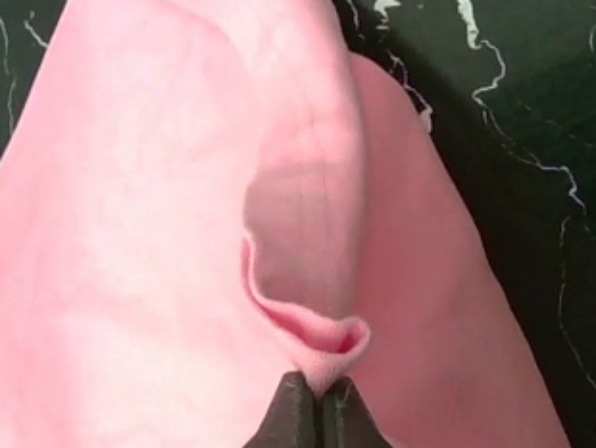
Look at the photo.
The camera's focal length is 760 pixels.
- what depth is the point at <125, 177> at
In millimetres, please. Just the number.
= 451
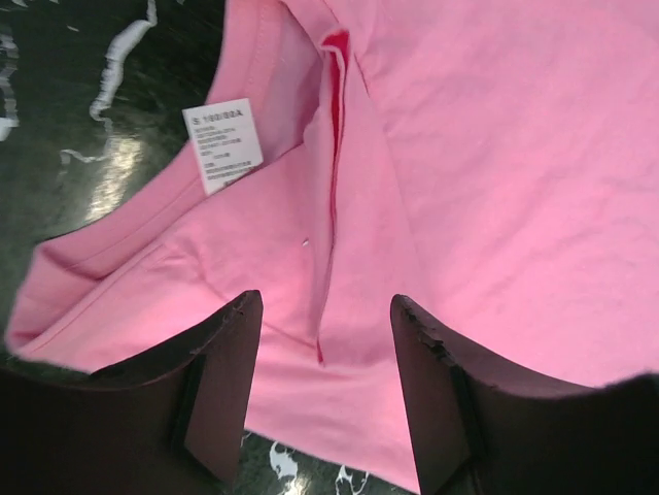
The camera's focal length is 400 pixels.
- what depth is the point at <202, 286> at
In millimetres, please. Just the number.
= 213
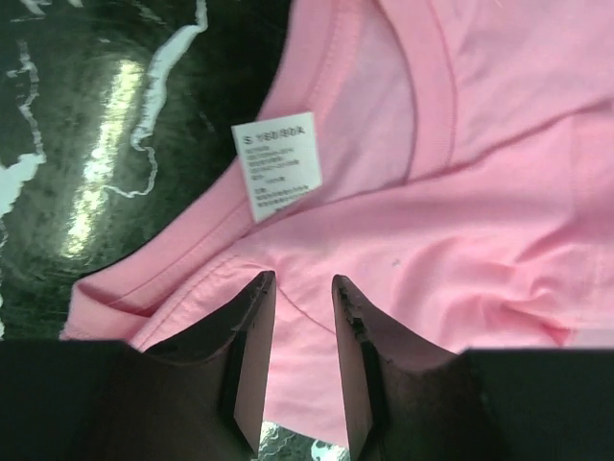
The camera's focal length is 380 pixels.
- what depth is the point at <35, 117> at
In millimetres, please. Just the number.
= 129
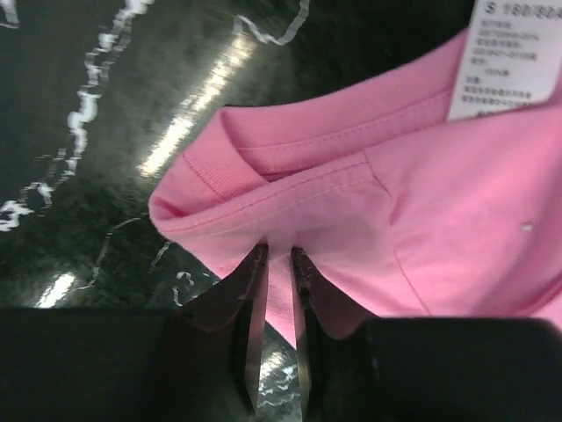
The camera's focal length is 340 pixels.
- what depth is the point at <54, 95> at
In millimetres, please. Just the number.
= 131
